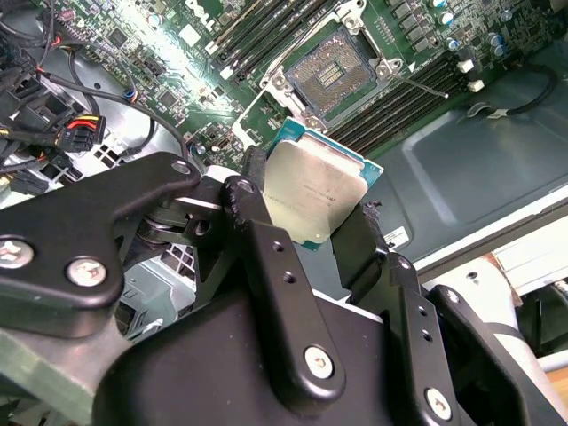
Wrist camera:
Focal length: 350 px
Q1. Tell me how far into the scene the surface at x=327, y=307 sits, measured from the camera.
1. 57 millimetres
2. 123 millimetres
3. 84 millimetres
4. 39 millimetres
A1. 3. 84 millimetres

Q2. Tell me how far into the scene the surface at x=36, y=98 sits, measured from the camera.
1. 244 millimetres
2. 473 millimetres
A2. 1. 244 millimetres

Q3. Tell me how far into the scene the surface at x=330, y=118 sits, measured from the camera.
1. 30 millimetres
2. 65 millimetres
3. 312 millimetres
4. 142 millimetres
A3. 3. 312 millimetres

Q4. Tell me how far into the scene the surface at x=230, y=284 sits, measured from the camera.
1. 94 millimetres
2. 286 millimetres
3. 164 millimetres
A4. 1. 94 millimetres

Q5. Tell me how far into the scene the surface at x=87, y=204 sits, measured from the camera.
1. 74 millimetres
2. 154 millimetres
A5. 1. 74 millimetres

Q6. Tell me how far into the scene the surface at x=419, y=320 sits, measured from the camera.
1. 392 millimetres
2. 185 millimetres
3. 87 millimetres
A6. 3. 87 millimetres

